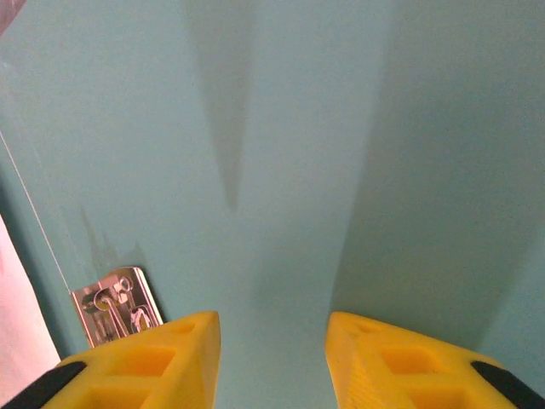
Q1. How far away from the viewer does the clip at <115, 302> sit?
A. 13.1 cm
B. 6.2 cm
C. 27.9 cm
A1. A

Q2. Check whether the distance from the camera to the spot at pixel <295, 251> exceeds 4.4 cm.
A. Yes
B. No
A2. A

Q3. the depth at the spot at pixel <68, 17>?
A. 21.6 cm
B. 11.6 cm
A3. B

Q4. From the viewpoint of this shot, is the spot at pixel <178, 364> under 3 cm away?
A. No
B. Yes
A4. A

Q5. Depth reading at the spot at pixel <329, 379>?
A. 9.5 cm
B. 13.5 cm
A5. A

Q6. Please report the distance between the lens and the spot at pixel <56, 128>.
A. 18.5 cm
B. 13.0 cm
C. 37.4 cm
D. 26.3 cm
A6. B

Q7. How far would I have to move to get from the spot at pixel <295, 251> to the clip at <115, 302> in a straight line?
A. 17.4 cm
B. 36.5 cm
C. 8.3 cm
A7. C

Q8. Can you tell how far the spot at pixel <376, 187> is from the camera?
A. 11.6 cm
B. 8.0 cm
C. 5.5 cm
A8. B

